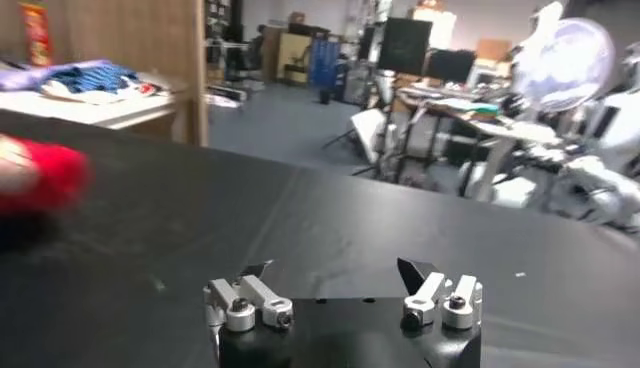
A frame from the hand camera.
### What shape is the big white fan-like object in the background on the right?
Round, like a disc

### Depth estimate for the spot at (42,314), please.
27.9 cm

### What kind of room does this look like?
A cluttered workshop or lab

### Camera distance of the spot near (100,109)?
85.8 cm

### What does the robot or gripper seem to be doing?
The open, empty gripper seems to be moving over a table, perhaps to reach for something.

